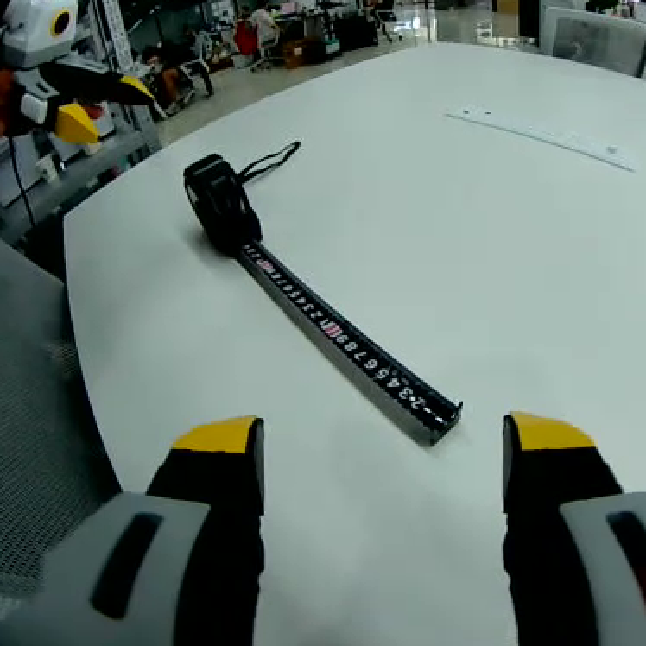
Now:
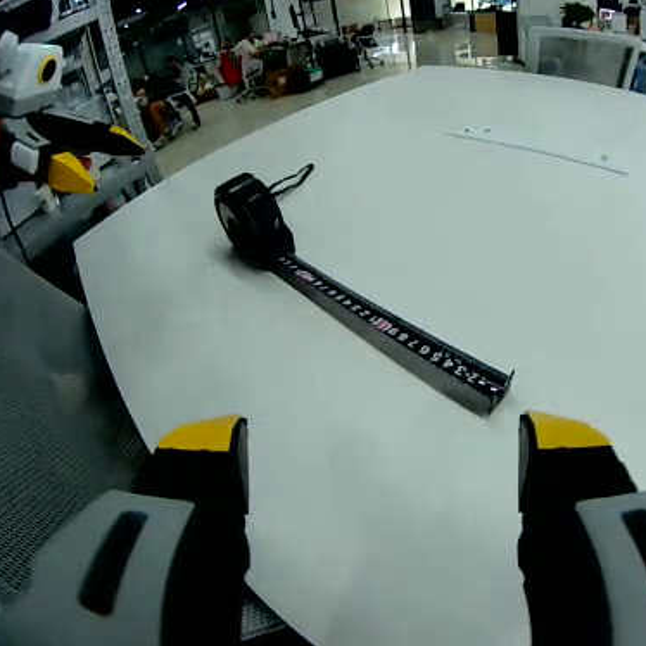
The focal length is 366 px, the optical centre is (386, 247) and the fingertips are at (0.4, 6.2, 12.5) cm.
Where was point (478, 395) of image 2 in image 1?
[421, 423]
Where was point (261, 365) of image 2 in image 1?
[212, 360]
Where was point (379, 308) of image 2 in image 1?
[332, 309]
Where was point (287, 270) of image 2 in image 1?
[250, 259]
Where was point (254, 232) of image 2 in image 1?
[218, 217]
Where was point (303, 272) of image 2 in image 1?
[264, 261]
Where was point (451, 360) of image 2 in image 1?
[398, 379]
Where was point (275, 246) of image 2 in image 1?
[241, 232]
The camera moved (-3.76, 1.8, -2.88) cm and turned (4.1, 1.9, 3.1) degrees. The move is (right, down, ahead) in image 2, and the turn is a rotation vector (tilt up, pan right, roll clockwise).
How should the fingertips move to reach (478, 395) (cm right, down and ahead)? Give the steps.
Match in image 1: (421, 423)
Lens distortion: large, but it has little effect on this depth
Without the rotation = (421, 423) rotated by (-4.1, -1.9, -3.1) degrees = (420, 454)
Disparity in y = 454 - 395 = 59 px
Pixels from centre = 454 - 247 = 207 px
Depth = (focal length * move down - pixels from centre * move ahead) / disparity = (366 * 1.8 - 207 * (-2.88)) / 59 = (658.8 - (-596.16)) / 59 = 1254.96 / 59 = 21.3 cm
Right of the camera: about 5.9 cm
Down from the camera: about 9.5 cm
From the fingertips = (right, down, depth) - fingertips = (5.9, 9.5, 21.3) - (0.4, 6.2, 12.5) = (5.5, 3.3, 8.8) cm
Would the fingertips close on that exact spot? no
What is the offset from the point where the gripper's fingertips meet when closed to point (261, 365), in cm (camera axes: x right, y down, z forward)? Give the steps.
Match in image 1: (212, 360)
Lens distortion: too large to triangulate
Depth by eye: about 26.2 cm
Right of the camera: about -9.7 cm
Down from the camera: about 9.2 cm
From the fingertips = (right, down, depth) - fingertips = (-9.7, 9.2, 26.2) - (0.4, 6.2, 12.5) = (-10.1, 3.0, 13.7) cm
Would the fingertips close on that exact spot? no
